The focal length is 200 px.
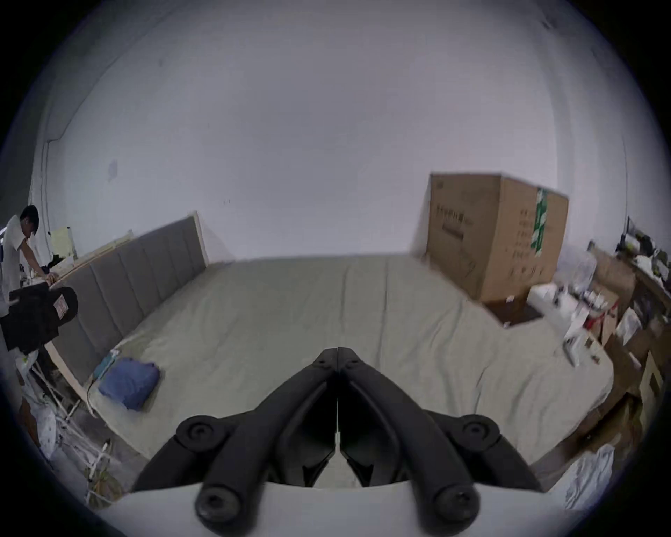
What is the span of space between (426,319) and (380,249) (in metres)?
0.667

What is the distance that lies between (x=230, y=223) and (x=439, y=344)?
51.17 inches

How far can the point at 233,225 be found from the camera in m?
1.171

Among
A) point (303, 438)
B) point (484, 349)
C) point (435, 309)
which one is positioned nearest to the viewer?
point (303, 438)

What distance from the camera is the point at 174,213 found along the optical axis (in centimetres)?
112.9

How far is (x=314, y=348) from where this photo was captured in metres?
0.544

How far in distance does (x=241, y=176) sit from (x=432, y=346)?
50.54 inches

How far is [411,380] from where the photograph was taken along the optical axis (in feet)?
1.359

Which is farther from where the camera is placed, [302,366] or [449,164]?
[449,164]

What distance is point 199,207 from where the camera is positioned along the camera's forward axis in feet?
3.659

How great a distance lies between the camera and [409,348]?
512 mm

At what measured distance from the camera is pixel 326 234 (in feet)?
3.902

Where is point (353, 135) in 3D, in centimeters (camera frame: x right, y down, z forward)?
(9.8, -74.4, 94.3)

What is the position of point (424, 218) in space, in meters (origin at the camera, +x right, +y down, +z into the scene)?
(0.549, -0.313, 1.128)

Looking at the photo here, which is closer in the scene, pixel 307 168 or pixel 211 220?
pixel 307 168

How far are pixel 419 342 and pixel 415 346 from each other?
2.3 centimetres

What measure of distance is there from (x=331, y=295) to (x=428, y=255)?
2.388ft

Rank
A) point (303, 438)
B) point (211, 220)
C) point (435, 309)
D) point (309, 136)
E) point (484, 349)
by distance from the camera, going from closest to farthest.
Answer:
point (303, 438), point (484, 349), point (435, 309), point (309, 136), point (211, 220)

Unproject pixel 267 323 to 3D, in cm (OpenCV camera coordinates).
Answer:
(-23.5, 18.9, 65.0)

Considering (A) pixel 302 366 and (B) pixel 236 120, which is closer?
(A) pixel 302 366

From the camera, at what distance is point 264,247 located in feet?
4.041

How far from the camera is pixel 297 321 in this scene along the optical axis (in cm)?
65.7

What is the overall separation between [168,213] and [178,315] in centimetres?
96.4
